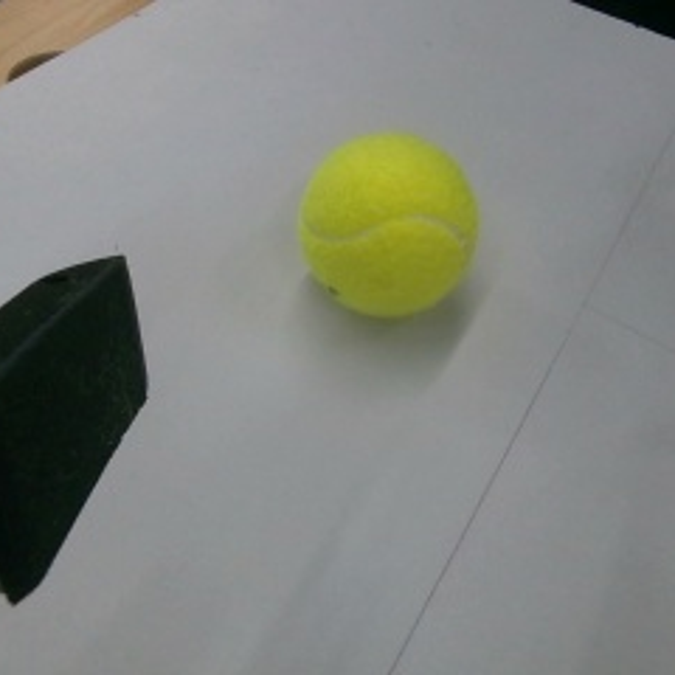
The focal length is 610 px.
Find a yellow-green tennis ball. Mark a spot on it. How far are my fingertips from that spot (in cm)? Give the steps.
Where the fingertips would meet: pixel (405, 310), depth ≈ 10.8 cm
Yellow-green tennis ball: pixel (389, 212), depth ≈ 19.9 cm
Ahead = object depth - fingertip depth = 19.9 - 10.8 = 9.1 cm
Right of the fingertips ≈ -0.1 cm
Down from the fingertips ≈ -3.6 cm
Distance = √(ahead² + right² + down²) = √(9.1² + (-0.1)² + (-3.6)²) = 9.8 cm
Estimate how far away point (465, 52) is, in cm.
36.9
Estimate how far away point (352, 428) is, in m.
0.217
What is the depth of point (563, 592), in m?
0.192
